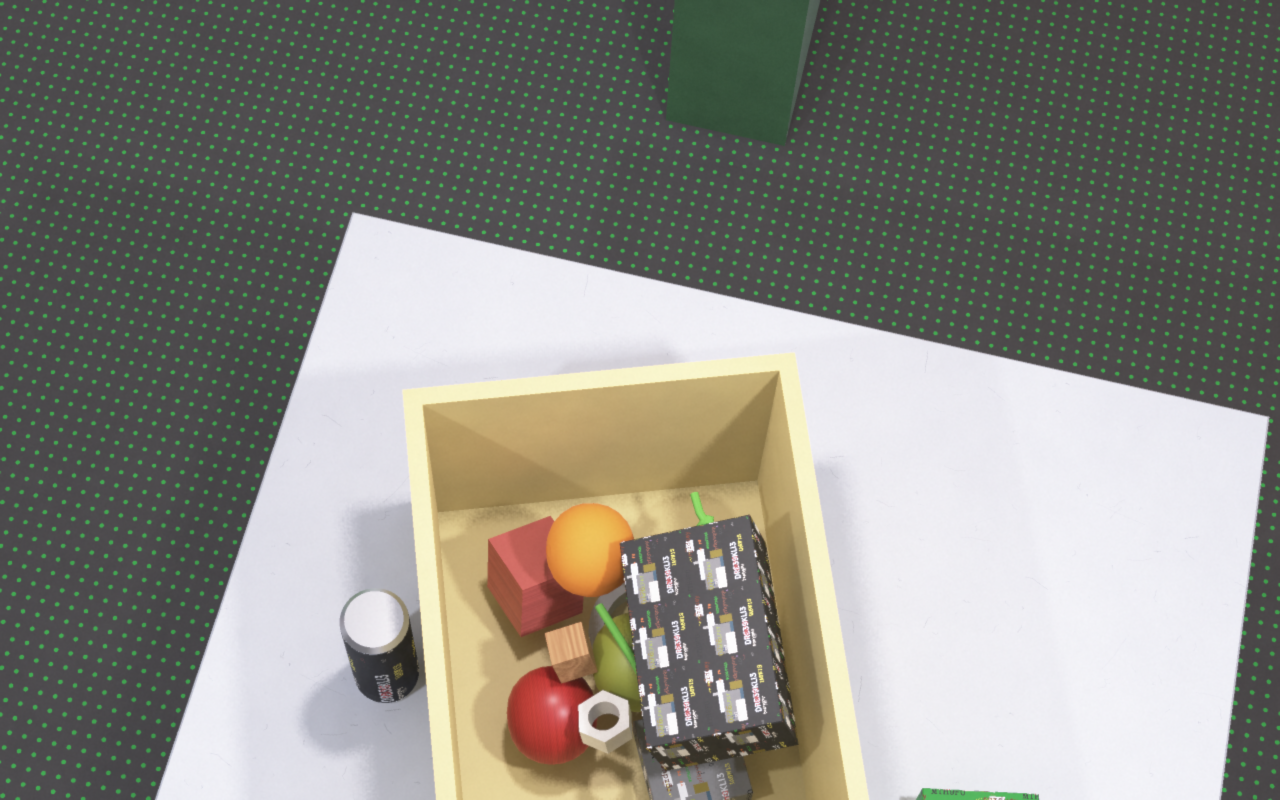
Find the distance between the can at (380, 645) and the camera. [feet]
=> 5.5 ft
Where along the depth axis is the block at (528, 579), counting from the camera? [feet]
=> 5.7 ft
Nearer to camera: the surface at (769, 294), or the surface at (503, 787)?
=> The surface at (503, 787)
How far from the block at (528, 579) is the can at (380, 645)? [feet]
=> 0.4 ft
